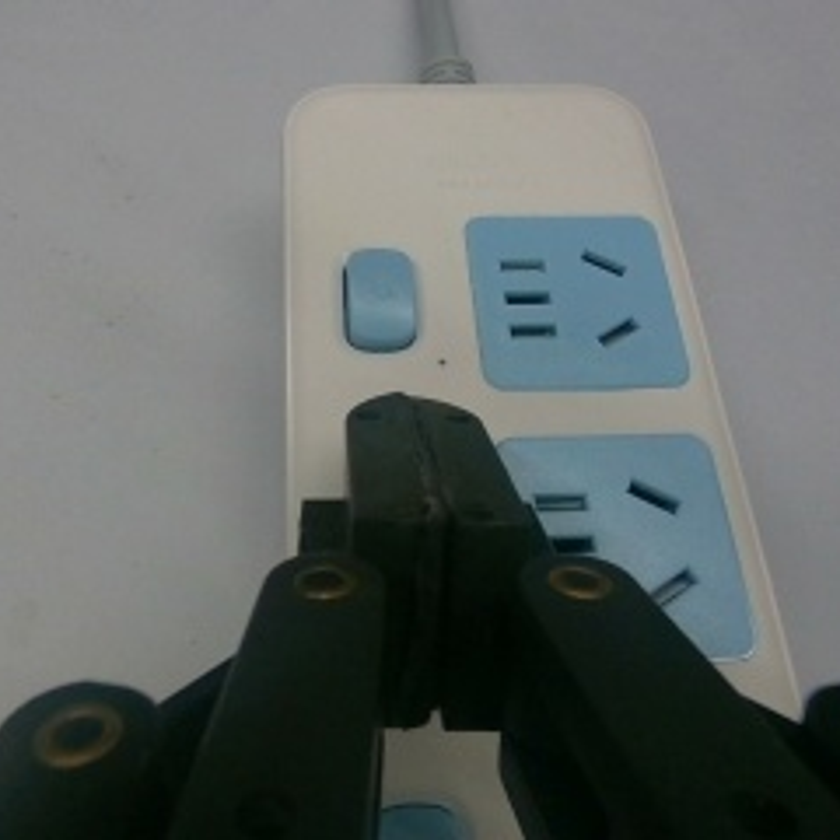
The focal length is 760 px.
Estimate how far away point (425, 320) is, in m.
0.125
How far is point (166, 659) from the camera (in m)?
0.130
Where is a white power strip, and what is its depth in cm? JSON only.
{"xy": [491, 295], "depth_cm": 12.7}
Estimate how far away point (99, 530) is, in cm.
13.9
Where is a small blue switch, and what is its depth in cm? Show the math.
Location: (379, 267)
Opposite edges: (344, 301), (414, 301)
Span in pixels = 414 − 344 = 70 px
True span ≈ 1.1 cm
Depth = focal length × true span ÷ span in pixels = 760 × 1.1 ÷ 70 = 11.9 cm
